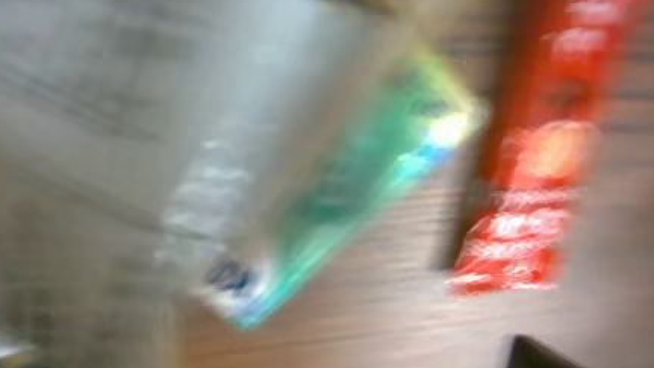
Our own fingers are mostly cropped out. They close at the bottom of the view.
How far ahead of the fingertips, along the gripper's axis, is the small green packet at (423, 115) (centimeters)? 5.2
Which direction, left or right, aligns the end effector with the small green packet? right
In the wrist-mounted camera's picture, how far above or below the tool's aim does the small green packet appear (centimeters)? 3.4 up
